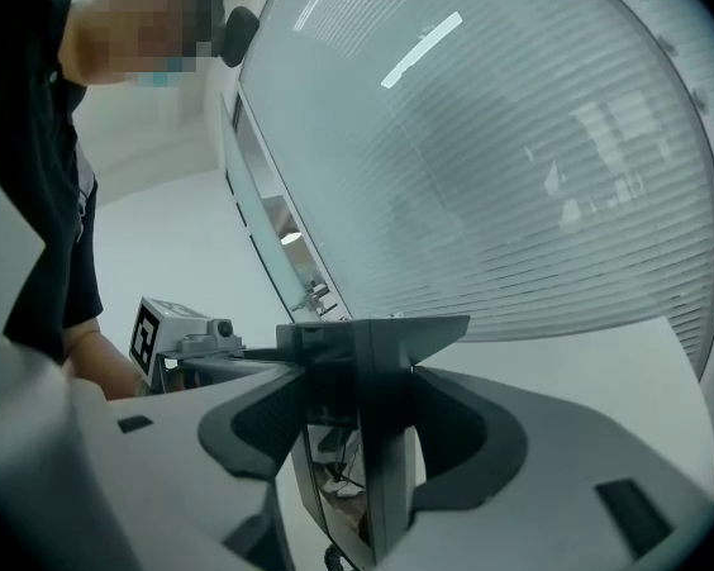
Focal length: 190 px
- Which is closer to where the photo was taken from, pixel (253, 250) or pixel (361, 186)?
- Pixel (361, 186).
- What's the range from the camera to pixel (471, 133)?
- 10.3 inches.
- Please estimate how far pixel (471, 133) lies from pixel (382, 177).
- 9.2 inches.
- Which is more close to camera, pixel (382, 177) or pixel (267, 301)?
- Pixel (382, 177).
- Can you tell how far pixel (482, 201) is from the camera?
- 12.4 inches.
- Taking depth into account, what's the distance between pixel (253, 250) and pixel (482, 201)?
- 66.3 inches.
